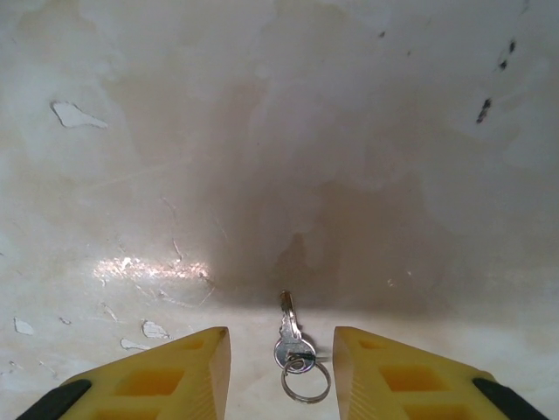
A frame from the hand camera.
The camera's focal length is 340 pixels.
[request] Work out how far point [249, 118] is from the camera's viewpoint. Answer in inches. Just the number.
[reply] 3.7
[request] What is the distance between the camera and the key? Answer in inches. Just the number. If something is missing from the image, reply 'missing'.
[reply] 4.5
